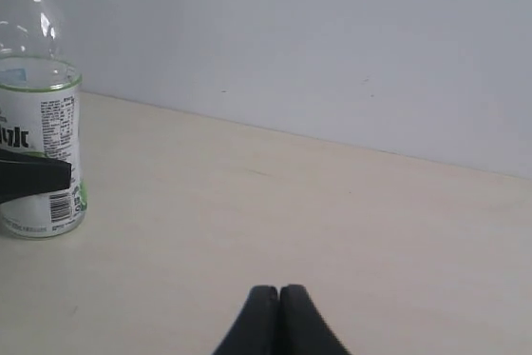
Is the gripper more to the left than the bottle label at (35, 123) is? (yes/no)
no

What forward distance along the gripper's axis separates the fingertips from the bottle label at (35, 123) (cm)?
22 centimetres

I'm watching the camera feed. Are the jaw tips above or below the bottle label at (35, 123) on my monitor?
below

